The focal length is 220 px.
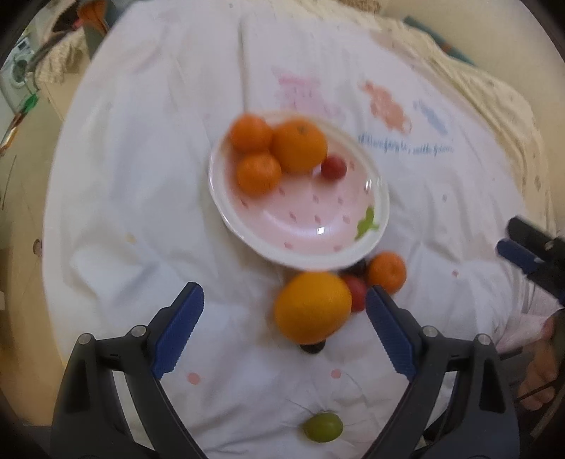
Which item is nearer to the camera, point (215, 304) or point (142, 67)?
point (215, 304)

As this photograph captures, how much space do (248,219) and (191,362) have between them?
13.6 centimetres

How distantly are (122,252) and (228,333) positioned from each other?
112 mm

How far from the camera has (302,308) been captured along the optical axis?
0.145 meters

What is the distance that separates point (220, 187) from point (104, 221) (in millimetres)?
114

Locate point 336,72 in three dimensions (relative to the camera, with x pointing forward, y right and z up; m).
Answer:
(0.346, 0.105, 0.307)

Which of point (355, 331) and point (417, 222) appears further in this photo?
point (417, 222)

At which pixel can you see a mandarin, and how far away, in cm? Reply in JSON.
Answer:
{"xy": [386, 273], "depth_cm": 18.9}

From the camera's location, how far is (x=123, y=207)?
157mm

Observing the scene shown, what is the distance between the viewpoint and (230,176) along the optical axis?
204 millimetres

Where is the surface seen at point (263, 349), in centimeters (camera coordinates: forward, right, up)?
(16.0, -1.7, -10.2)

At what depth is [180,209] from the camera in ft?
0.600

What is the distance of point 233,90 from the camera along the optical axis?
0.851 feet

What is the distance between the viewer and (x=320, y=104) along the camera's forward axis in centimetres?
29.7

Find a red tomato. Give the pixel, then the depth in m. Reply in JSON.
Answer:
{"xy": [333, 167], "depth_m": 0.233}

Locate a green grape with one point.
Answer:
(322, 427)

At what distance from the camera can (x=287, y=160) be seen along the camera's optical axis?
0.212 meters

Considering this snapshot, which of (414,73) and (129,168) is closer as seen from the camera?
(129,168)

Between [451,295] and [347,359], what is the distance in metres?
0.163

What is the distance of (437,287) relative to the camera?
0.694ft

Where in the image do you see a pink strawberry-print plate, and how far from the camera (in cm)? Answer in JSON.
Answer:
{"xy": [311, 233], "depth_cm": 21.9}
